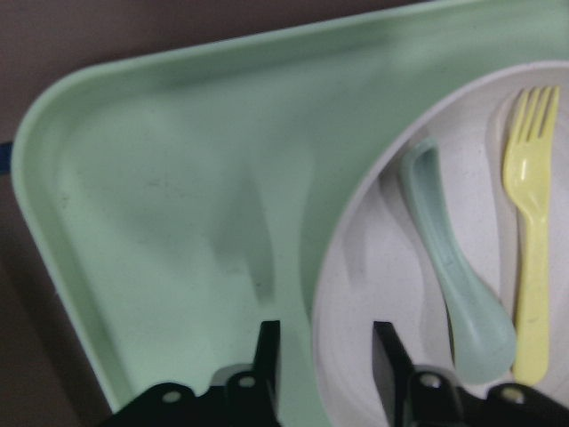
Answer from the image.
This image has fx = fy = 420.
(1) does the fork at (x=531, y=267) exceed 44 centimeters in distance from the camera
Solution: Nope
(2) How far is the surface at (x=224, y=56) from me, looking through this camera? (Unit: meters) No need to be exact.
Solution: 0.16 meters
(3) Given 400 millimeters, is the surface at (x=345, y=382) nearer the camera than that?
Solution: Yep
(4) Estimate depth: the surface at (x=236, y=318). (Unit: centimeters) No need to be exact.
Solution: 19 centimeters
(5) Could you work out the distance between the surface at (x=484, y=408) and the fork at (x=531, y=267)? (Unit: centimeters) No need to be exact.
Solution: 14 centimeters
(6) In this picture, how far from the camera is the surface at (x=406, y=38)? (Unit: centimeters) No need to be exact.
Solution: 19 centimeters
